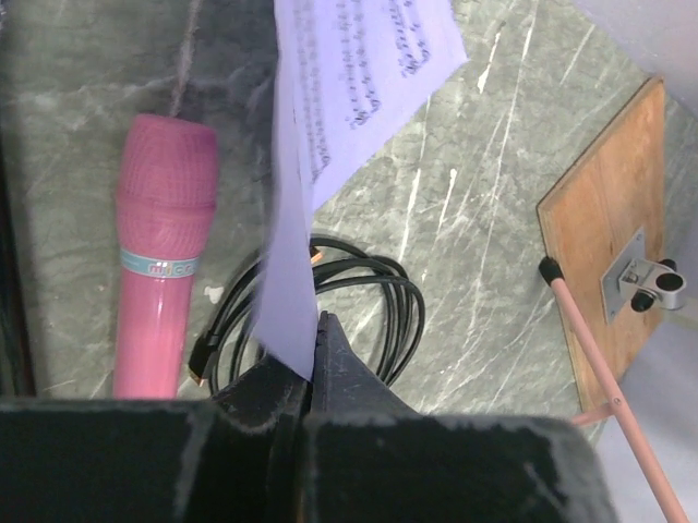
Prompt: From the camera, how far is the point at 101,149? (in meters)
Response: 0.218 m

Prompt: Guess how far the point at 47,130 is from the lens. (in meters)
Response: 0.202 m

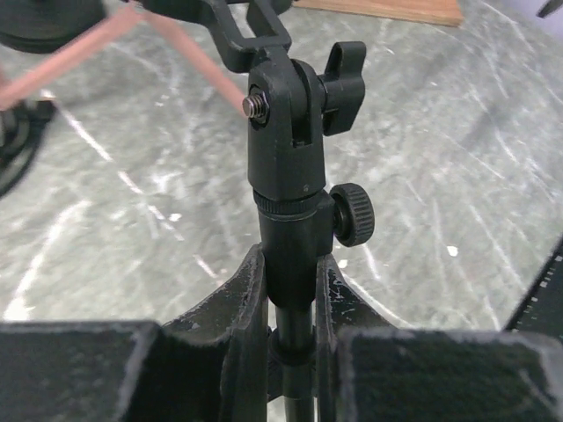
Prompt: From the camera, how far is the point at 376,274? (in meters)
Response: 0.313 m

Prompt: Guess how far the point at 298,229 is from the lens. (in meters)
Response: 0.115 m

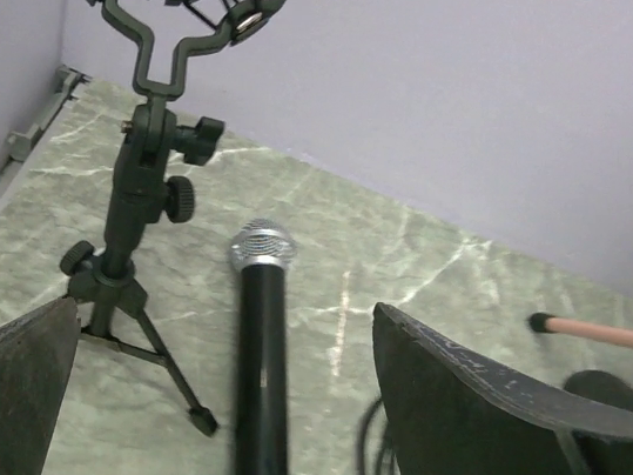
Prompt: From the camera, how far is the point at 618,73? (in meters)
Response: 0.450 m

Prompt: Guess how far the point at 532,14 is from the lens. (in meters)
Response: 0.424 m

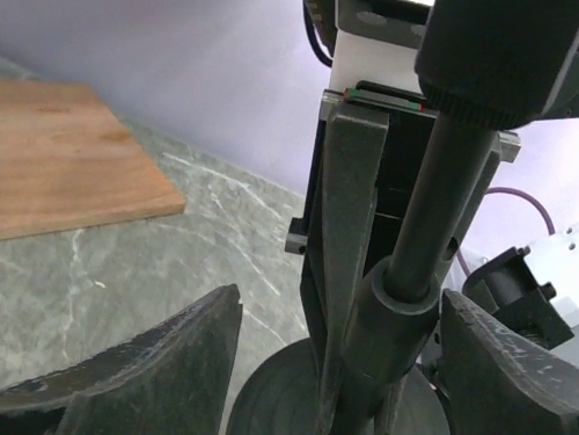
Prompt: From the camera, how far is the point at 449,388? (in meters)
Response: 0.119 m

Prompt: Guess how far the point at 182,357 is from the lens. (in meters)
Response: 0.100 m

